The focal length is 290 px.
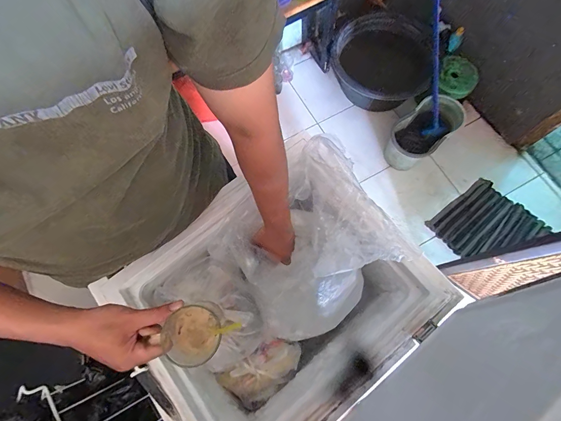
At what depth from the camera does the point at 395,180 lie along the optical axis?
56.45 inches

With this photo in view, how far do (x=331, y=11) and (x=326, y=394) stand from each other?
1.528 metres

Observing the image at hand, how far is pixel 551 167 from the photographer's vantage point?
1.388 metres

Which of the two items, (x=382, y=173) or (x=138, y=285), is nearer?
(x=138, y=285)

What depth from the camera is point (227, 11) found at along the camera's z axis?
220 millimetres

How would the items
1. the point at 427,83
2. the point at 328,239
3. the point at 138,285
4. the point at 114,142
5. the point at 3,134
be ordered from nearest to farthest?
the point at 3,134 → the point at 114,142 → the point at 328,239 → the point at 138,285 → the point at 427,83

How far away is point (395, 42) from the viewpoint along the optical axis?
144.1cm

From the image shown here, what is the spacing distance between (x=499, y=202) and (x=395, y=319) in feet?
3.894

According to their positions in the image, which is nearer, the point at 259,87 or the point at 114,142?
the point at 114,142

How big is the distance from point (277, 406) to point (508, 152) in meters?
1.550

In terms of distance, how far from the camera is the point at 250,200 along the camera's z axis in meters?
0.607

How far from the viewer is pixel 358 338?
1.864ft

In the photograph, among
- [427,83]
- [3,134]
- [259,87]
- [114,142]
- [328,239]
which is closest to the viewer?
[3,134]

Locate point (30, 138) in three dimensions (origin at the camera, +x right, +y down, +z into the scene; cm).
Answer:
(-18.0, -5.2, 21.1)

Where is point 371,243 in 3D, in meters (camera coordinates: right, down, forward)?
(0.159, 0.058, 0.501)

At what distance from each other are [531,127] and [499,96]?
200 mm

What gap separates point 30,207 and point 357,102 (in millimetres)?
1579

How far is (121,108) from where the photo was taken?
0.226 m

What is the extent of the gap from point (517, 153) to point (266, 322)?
59.46 inches

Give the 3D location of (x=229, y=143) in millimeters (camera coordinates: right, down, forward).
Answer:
(-141, -185, 800)

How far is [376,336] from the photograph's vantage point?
0.547 m

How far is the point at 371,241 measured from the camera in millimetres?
501

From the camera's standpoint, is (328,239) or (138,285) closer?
(328,239)
